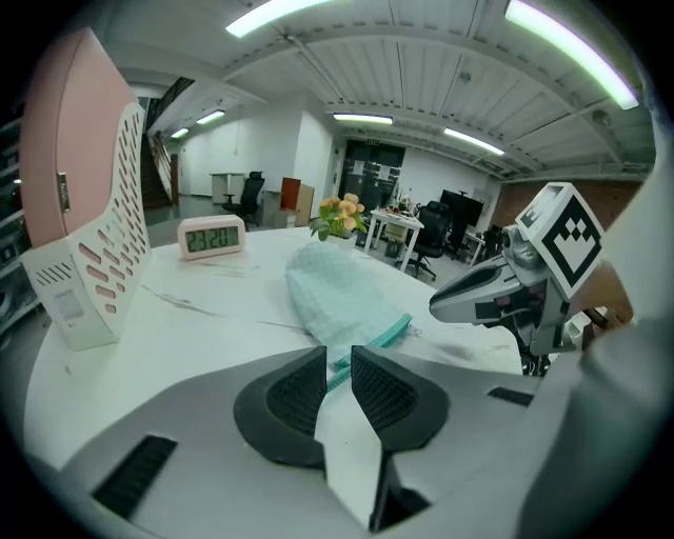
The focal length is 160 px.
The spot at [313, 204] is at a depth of 3.65 metres.
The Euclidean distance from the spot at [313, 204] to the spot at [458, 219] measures 3.66 metres.
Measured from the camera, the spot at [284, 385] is 0.07 metres away.
